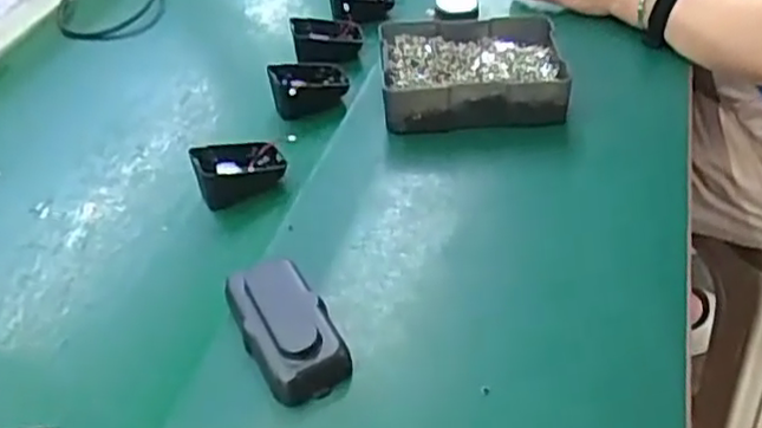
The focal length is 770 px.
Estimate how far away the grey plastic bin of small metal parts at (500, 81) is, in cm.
68.6
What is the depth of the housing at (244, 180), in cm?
60.4
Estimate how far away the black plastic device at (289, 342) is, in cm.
48.5
